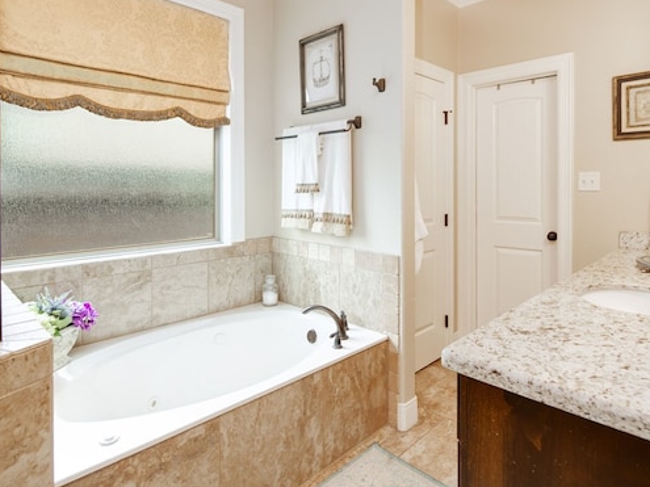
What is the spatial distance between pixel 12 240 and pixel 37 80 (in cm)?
75

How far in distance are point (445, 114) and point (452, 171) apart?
41 cm

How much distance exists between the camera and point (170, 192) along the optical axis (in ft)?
8.76

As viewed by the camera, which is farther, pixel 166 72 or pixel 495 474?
pixel 166 72

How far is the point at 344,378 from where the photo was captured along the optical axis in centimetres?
207

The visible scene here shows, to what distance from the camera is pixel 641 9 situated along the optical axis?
2.35 metres

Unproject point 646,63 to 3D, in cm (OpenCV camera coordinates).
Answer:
(183, -102, 236)

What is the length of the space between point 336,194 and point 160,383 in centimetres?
136

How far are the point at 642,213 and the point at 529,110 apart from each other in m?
1.00

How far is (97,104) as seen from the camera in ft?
7.36

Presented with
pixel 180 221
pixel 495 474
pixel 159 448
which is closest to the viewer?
pixel 495 474

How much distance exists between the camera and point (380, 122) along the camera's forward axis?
7.57ft

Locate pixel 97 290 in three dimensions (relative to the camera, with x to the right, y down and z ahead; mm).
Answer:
(-1153, 242, 2295)

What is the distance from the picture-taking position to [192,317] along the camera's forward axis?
2638 mm

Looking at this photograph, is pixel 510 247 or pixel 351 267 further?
pixel 510 247

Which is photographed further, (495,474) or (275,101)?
(275,101)

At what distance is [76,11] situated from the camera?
2.16 metres

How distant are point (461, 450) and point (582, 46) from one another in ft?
9.05

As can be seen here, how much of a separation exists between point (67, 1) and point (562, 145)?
9.30 feet

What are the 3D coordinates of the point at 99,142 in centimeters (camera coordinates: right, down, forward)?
(-118, -53, 238)

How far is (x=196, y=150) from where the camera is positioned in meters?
2.75

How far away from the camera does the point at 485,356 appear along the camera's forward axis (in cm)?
79

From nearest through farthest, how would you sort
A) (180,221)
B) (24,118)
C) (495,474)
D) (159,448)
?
(495,474)
(159,448)
(24,118)
(180,221)
